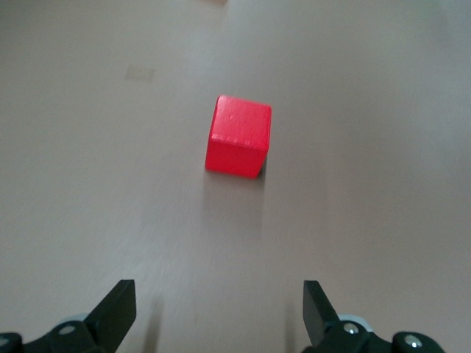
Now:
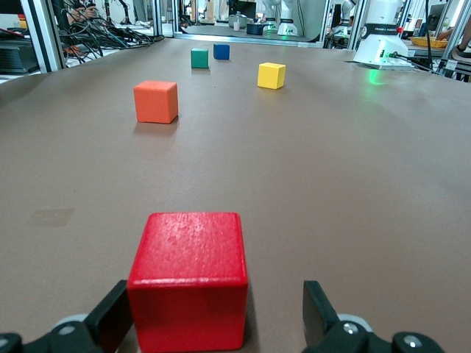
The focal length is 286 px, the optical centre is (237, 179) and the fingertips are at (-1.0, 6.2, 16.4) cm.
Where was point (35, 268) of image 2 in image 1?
[138, 113]
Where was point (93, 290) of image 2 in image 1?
[176, 137]
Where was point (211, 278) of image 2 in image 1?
[250, 143]
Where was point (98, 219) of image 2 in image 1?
[172, 83]
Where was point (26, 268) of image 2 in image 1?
[132, 113]
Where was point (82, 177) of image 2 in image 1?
[156, 40]
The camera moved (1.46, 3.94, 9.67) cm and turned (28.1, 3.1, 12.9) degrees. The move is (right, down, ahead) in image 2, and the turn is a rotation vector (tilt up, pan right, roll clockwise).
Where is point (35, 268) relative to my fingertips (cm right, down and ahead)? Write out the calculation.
Same point in image 1: (138, 113)
Lens distortion: small
With the camera's turn undone = (138, 113) rotated by (-28.1, -3.1, -12.9) degrees = (121, 283)
Disparity in x = 121 - 35 = 86 px
Pixels from centre = 121 - 237 = -116 px
Depth = (focal length * move right - pixels from centre * move ahead) / disparity = (286 * 1.46 - (-116) * 9.67) / 86 = (417.56 - (-1121.72)) / 86 = 1539.28 / 86 = 17.9 cm
Right of the camera: about -12.8 cm
Down from the camera: about 5.6 cm
Offset = (right, down, depth) - fingertips = (-12.8, 5.6, 17.9) - (-1.0, 6.2, 16.4) = (-11.8, -0.6, 1.5) cm
Between the fingers? no
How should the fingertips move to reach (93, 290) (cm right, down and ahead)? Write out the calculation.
Same point in image 1: (176, 137)
Lens distortion: small
With the camera's turn undone = (176, 137) rotated by (-28.1, -3.1, -12.9) degrees = (163, 299)
Disparity in x = 163 - 93 = 70 px
Pixels from centre = 163 - 237 = -74 px
Depth = (focal length * move right - pixels from centre * move ahead) / disparity = (286 * 1.46 - (-74) * 9.67) / 70 = (417.56 - (-715.58)) / 70 = 1133.14 / 70 = 16.2 cm
Right of the camera = (x - centre x) * depth / focal length = (93 - 237) * 16.2 / 286 = -8.2 cm
Down from the camera = (y - centre y) * depth / focal length = (290 - 179) * 16.2 / 286 = 6.3 cm
Offset = (right, down, depth) - fingertips = (-8.2, 6.3, 16.2) - (-1.0, 6.2, 16.4) = (-7.2, 0.1, -0.2) cm
Between the fingers? no
